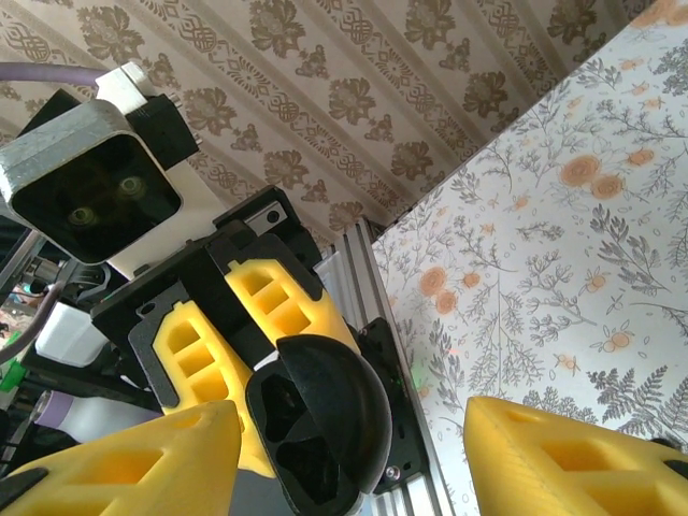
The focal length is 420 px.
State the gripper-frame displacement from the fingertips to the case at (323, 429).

Left: 7 mm; down: 10 mm; forward: 6 mm

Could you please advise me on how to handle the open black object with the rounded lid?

Grip it gently by its sides and avoid forcing the lid.

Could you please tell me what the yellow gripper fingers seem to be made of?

Plastic or a rubbery material

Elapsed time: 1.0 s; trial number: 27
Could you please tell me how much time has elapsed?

1.0 s

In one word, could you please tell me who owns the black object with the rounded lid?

Unknown

